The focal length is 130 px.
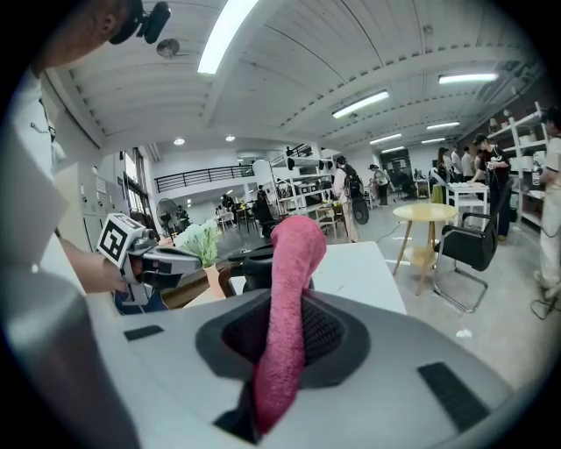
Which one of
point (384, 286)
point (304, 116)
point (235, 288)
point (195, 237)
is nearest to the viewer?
point (384, 286)

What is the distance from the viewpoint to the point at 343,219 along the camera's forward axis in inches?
103.75

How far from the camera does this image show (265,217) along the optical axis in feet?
9.056

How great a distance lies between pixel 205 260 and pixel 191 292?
176.3 centimetres

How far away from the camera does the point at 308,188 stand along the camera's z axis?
3.224 metres

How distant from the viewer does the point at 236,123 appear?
2423 mm

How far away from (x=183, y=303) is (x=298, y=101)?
3939mm

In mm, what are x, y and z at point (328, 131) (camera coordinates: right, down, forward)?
(1469, -3101, 3883)

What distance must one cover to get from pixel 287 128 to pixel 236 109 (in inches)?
57.04

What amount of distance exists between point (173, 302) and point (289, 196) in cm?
279.9

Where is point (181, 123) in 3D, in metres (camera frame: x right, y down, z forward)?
(-1.845, -1.768, 1.647)

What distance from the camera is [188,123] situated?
1728 mm

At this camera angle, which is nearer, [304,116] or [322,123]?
[304,116]

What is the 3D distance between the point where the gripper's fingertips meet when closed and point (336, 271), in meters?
0.431

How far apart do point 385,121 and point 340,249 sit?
5191mm

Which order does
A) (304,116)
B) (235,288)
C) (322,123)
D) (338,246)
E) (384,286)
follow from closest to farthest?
(384,286)
(235,288)
(338,246)
(304,116)
(322,123)

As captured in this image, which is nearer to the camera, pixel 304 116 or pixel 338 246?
pixel 338 246

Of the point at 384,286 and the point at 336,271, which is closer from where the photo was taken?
the point at 384,286

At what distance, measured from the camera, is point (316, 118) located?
9.711 feet

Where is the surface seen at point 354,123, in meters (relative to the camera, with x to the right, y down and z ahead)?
(2.189, -3.148, 3.313)

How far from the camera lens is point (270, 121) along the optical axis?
8.958ft

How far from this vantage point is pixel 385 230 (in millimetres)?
2377

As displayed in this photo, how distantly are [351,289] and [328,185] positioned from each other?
3.828 m

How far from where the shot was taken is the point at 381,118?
115.14 inches

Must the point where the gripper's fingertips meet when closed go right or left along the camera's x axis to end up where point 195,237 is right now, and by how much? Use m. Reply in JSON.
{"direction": "left", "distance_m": 0.310}

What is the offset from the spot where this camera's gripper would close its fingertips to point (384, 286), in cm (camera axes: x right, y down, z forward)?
(30.2, 13.6, 21.1)

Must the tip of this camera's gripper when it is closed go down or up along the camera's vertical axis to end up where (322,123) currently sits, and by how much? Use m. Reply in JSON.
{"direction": "up", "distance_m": 2.946}
